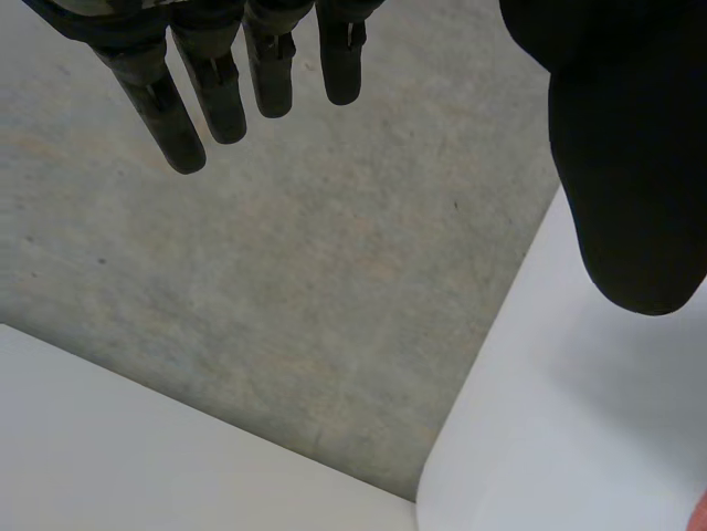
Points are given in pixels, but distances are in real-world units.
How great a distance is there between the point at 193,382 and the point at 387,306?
0.262m

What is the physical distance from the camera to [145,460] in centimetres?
43.8

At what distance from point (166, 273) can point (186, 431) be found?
0.619 feet

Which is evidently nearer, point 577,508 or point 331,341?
point 577,508

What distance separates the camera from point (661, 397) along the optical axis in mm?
227

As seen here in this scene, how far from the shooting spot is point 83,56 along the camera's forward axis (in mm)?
505

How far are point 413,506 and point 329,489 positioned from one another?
4.40 inches

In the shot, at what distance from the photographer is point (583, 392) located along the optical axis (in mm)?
293

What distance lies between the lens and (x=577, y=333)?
331 mm

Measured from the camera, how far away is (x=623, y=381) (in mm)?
259

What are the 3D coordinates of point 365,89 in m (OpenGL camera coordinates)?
(0.012, 0.208, -0.499)

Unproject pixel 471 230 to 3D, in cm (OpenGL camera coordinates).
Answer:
(13.8, 4.6, -51.4)

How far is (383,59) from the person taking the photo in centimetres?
49.5

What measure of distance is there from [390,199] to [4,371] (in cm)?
47.4

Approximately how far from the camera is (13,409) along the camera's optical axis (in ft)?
1.446

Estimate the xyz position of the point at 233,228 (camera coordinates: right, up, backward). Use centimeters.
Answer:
(-14.6, 4.9, -52.3)

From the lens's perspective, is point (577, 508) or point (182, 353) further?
point (182, 353)

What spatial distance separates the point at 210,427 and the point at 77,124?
0.396 m

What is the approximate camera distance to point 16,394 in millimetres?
459

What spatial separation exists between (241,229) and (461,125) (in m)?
0.286

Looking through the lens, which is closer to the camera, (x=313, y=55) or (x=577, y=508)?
(x=577, y=508)
